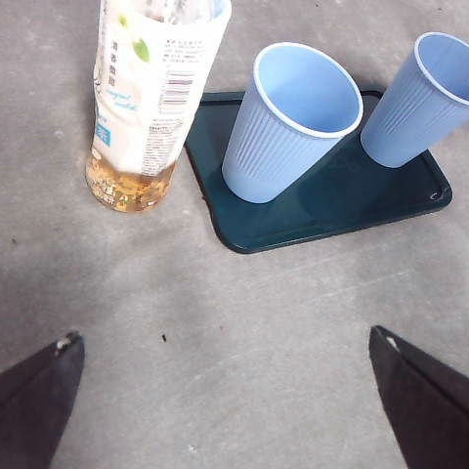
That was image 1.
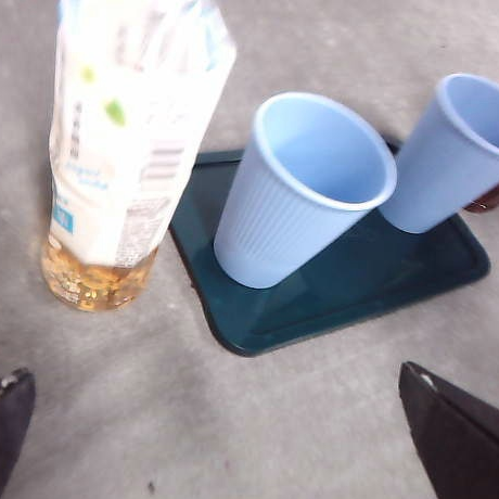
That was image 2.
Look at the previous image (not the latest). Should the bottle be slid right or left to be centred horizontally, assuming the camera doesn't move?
Right
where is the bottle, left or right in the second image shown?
Left
